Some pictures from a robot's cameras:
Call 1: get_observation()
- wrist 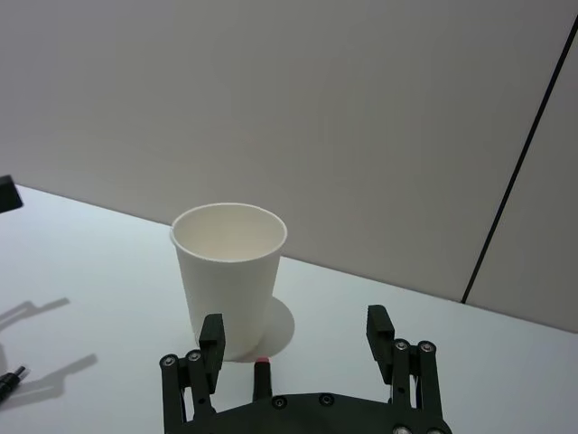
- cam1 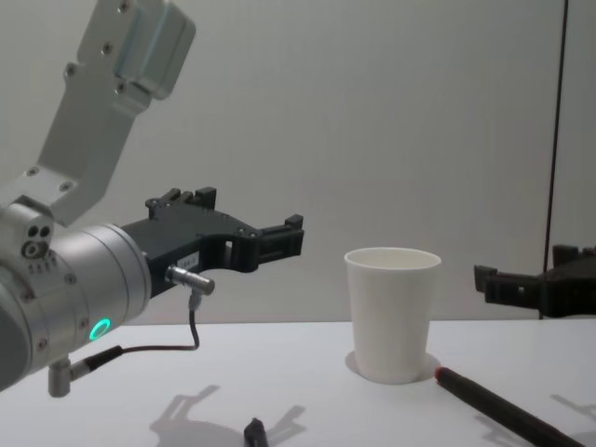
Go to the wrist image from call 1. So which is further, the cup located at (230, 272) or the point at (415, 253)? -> My answer is the point at (415, 253).
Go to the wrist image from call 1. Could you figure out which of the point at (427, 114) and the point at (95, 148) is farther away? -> Looks like the point at (95, 148).
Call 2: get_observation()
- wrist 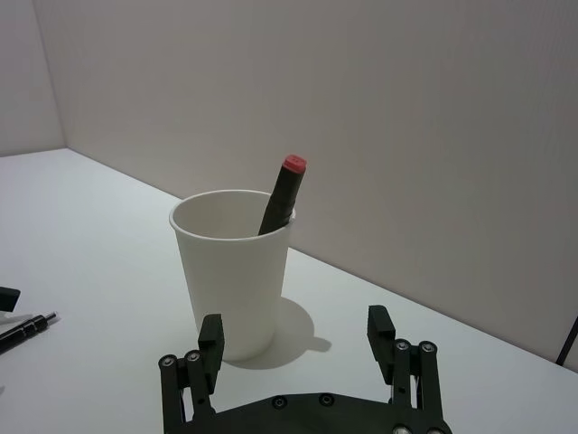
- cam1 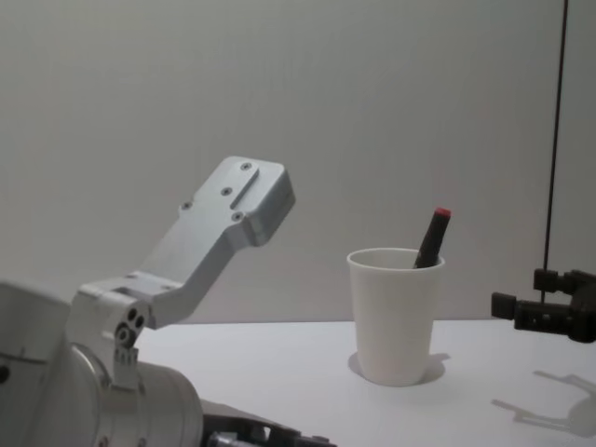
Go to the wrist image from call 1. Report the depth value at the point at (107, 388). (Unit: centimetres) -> Maybe 26.5 centimetres.
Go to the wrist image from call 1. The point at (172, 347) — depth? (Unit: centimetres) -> Roughly 30.2 centimetres.
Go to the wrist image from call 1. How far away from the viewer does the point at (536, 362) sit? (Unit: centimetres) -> It's 30.7 centimetres away.
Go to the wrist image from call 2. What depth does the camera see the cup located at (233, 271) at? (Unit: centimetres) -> That's 22.7 centimetres.
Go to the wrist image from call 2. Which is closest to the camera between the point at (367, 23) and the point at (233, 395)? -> Closer: the point at (233, 395)
